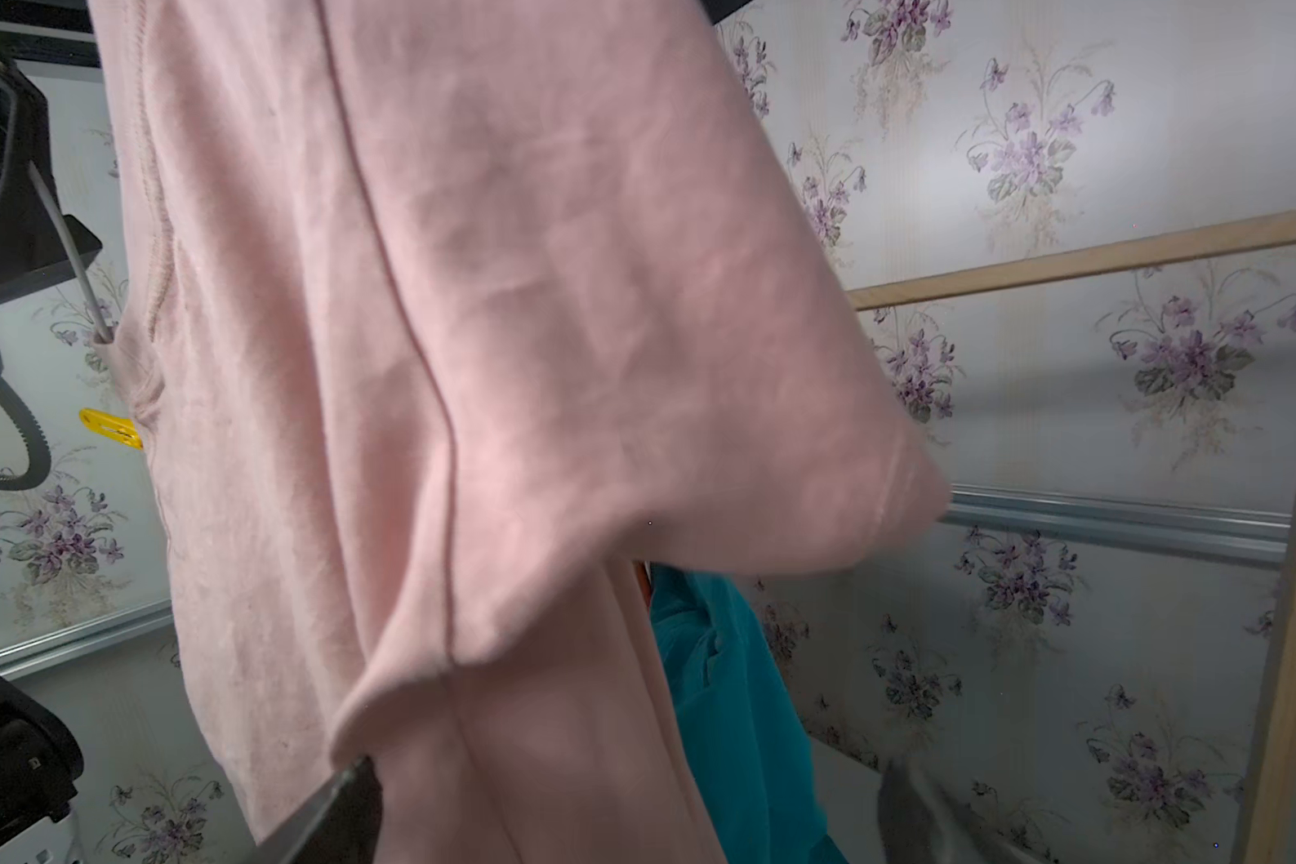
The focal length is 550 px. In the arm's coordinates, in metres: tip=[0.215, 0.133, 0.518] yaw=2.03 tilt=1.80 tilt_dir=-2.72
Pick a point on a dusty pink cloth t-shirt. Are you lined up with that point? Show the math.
Dusty pink cloth t-shirt: pixel (490, 355)
Going straight down, the gripper lands at: (627, 786)
Gap right in the image ≈ -0.007 m
Gap up in the image ≈ -0.005 m (measured in the arm's xy plane; from this camera angle, the point appears above the landing spot)
Image right, in the arm's axes = (cos(yaw), sin(yaw)) = (cos(2.03), sin(2.03)) = (-0.443, 0.896)
Image up, in the arm's axes = (-sin(yaw), cos(yaw)) = (-0.896, -0.443)
Move = gap right · image right + gap up · image up = -0.007 · (-0.443, 0.896) + (-0.005) · (-0.896, -0.443) = (0.008, -0.004) m
Target = tip + move = (0.215, 0.133) + (0.008, -0.004) = (0.223, 0.129) m
Length of the move = √(0.008² + (-0.004)²) = 0.009 m
Lined up (within 0.02 m)? 0.009 < 0.02, so yes
